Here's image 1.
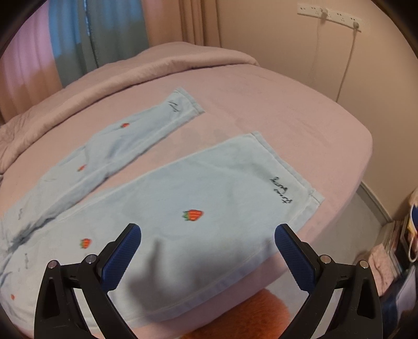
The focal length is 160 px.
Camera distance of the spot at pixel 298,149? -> about 22.3 centimetres
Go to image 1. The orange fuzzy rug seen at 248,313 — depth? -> about 11.1 centimetres
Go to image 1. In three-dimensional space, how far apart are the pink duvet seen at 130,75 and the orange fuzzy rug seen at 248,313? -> about 72.7 centimetres
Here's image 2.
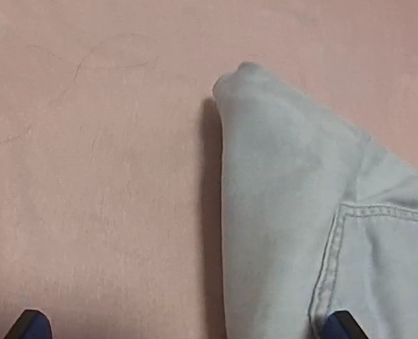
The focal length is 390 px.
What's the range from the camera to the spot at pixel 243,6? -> about 30.2 centimetres
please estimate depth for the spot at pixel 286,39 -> about 29.3 centimetres
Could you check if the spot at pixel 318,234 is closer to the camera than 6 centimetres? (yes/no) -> no
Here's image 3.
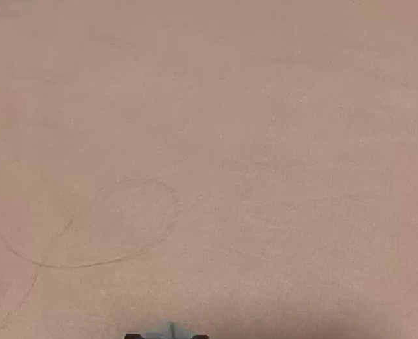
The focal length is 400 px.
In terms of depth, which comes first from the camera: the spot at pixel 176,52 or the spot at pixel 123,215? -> the spot at pixel 123,215
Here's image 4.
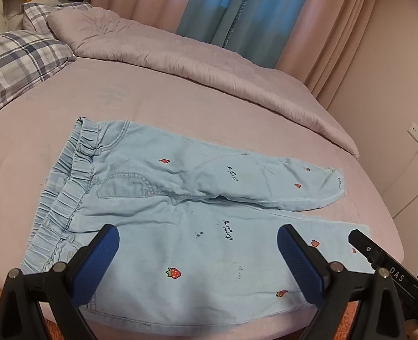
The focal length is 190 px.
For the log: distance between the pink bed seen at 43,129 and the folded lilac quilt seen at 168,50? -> about 59.3 centimetres
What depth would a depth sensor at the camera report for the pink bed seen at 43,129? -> about 25.1 centimetres
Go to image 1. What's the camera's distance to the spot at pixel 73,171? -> about 20.8 centimetres
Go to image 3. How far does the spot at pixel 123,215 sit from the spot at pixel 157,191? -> about 1.7 centimetres
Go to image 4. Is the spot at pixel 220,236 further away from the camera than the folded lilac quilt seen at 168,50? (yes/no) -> no
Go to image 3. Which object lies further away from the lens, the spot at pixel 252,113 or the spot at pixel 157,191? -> the spot at pixel 252,113
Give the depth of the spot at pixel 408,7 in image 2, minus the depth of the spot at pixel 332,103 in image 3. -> 31.6 centimetres
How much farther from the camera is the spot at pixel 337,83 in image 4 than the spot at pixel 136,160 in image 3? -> 118.2 centimetres
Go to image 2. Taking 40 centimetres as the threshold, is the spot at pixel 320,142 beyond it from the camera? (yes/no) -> no
